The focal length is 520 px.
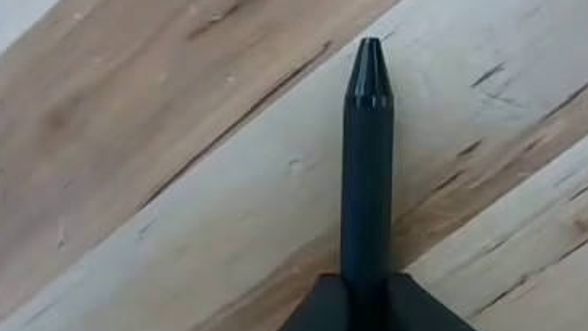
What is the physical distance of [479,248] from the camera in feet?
0.324

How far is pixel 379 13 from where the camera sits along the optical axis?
0.099m

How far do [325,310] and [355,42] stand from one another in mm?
50

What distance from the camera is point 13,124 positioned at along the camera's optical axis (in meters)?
0.110

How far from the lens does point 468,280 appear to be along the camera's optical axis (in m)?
0.099

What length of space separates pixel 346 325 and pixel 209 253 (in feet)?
0.122

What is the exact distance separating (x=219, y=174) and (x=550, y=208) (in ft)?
0.212

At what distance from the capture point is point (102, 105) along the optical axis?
10.8cm

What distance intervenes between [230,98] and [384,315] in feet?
0.167

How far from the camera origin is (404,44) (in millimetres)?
99

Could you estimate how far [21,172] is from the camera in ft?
0.363

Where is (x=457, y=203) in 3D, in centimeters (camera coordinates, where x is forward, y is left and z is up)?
(9.9, -3.2, -0.7)

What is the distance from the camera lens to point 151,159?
0.107 m

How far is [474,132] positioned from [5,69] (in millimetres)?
94

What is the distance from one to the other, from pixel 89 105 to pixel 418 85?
65 mm

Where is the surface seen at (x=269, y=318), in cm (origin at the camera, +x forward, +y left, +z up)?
(10.5, 0.5, -3.2)

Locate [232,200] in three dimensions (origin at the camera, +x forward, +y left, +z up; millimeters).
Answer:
(105, 12, -7)

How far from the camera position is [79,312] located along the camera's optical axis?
4.36 inches
